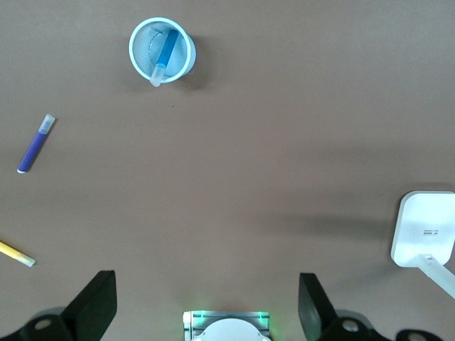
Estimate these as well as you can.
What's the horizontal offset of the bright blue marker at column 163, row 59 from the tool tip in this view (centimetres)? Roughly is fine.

Around 9 cm left.

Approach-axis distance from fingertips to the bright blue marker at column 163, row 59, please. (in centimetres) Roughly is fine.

Approximately 33 cm.

